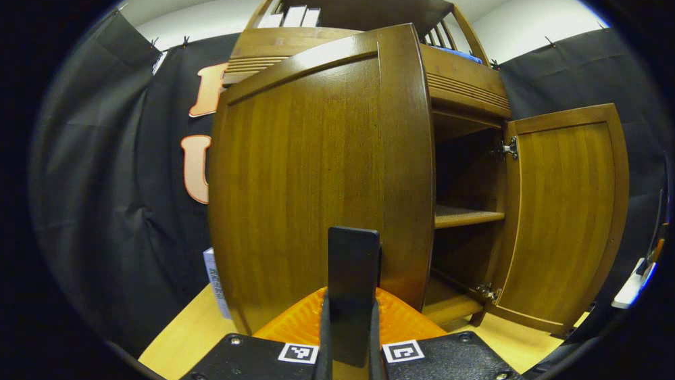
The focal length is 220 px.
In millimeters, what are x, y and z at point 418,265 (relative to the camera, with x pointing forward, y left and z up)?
(127, -52, -57)

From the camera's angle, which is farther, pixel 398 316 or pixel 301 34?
pixel 301 34

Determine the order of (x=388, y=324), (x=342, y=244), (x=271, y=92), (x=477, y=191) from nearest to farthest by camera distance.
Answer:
(x=388, y=324) < (x=342, y=244) < (x=271, y=92) < (x=477, y=191)

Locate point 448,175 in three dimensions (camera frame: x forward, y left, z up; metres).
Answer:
(0.565, -0.321, 0.045)

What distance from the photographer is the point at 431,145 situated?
0.414ft

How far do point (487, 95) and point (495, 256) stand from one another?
0.39m

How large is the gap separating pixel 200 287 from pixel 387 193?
112.6 centimetres

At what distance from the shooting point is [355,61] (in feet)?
0.50

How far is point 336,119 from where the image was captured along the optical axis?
164 millimetres

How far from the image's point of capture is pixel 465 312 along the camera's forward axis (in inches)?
14.96

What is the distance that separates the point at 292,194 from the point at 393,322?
0.14 meters

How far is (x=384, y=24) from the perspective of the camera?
1.834 feet

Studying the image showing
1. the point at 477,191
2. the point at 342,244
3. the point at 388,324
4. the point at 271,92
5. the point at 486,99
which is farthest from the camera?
the point at 477,191

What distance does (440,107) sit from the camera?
31.3 cm

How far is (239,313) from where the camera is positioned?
25.0 cm

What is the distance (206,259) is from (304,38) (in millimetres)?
584

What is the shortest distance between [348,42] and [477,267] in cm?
58.7

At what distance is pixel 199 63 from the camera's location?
67.7 centimetres

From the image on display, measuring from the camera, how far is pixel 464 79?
302mm

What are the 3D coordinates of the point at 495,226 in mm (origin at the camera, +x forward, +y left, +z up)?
(383, -350, -96)

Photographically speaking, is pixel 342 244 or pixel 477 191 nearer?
pixel 342 244

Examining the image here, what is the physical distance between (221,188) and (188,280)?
0.95 metres
